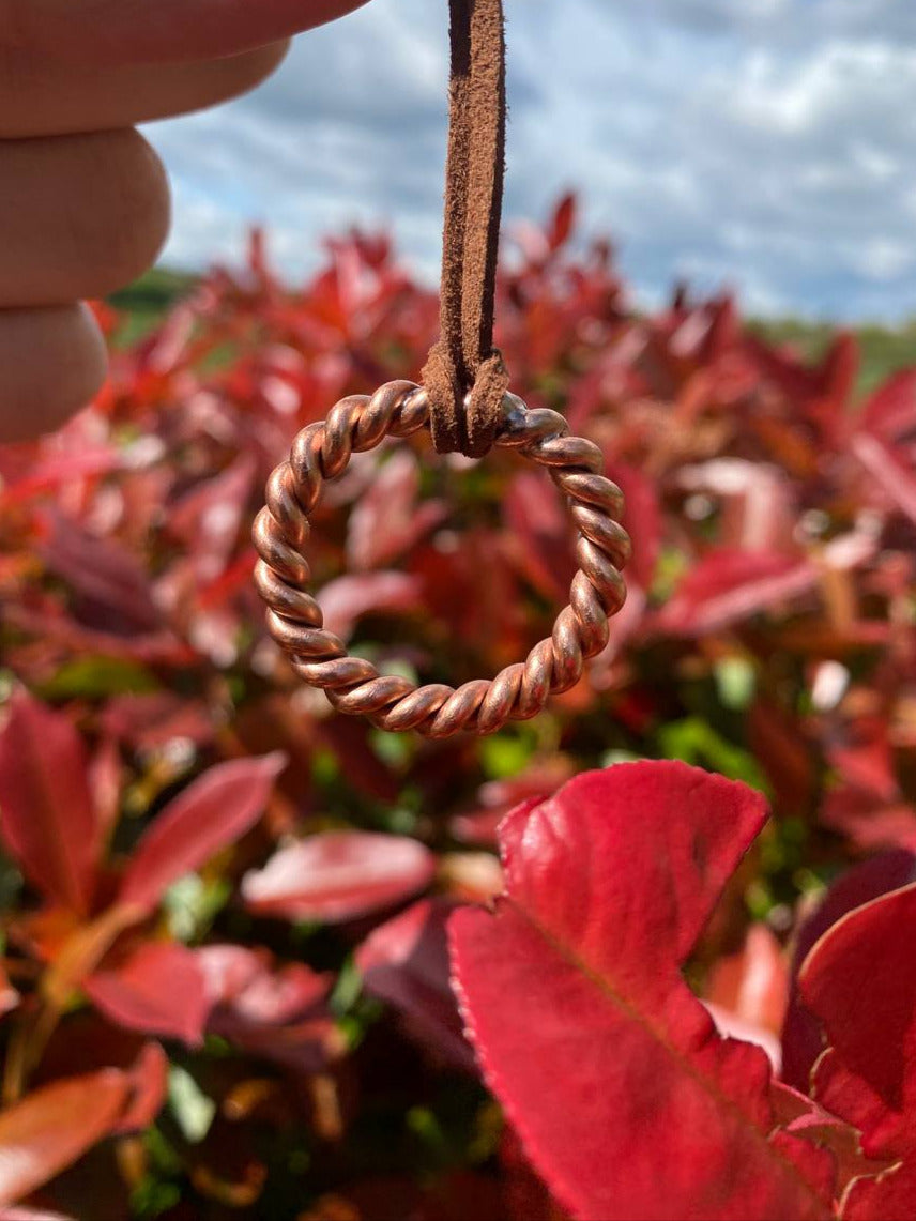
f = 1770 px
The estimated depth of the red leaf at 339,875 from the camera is 49.6cm.
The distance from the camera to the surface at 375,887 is 48.9cm.
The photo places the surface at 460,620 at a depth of 61.9cm.
